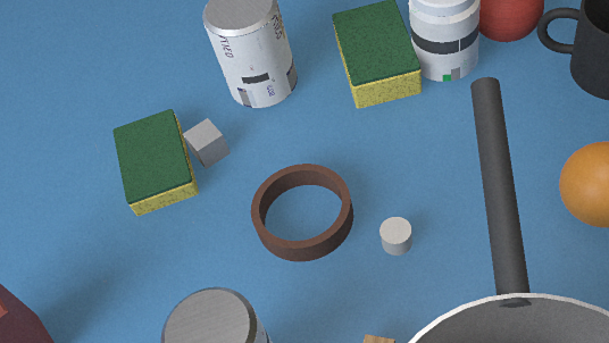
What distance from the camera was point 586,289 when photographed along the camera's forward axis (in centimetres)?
55.6

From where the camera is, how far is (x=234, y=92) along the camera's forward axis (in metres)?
0.730

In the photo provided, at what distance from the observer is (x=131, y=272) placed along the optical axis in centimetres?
64.7

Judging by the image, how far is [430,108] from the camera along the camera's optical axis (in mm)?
697

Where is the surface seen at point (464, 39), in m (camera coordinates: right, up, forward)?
(0.154, 0.127, 0.665)

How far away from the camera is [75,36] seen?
864mm

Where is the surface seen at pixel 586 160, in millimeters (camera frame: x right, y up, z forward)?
(228, 9, 554)

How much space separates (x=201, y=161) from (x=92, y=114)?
164mm

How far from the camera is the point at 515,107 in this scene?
0.679 m

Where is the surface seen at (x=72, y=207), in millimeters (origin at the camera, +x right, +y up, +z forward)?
(-232, -36, 705)

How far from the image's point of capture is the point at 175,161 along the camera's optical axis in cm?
67.9

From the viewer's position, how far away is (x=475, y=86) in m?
0.518

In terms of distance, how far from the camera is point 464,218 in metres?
0.615
